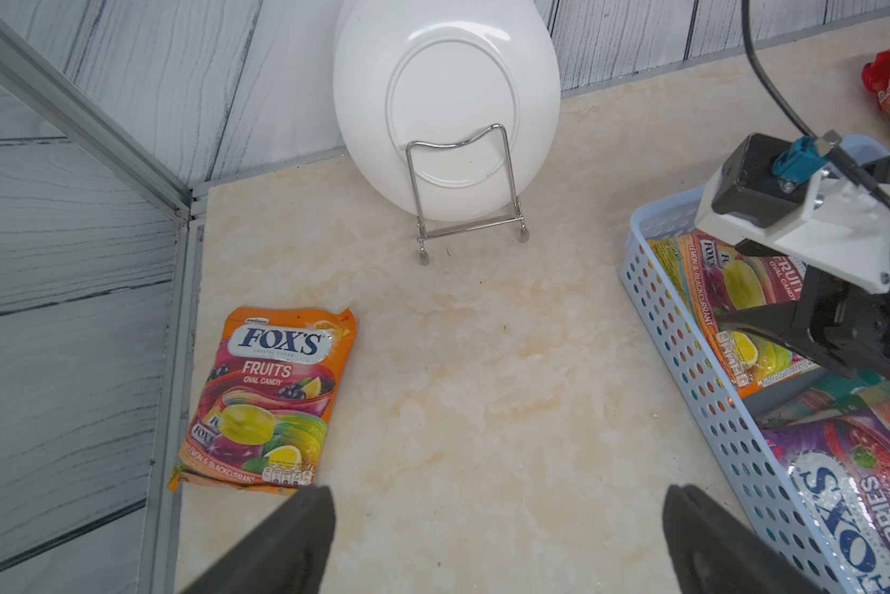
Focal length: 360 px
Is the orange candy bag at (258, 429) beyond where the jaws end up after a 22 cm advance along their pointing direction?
No
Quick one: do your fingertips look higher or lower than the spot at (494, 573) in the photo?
Higher
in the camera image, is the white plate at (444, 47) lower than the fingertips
No
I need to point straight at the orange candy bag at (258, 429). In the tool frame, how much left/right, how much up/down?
20 cm to the left, 15 cm down
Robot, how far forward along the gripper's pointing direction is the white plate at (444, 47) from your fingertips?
Approximately 26 cm
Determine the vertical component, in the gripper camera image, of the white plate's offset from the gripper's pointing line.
12 cm up
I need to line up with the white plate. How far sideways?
3 cm to the left
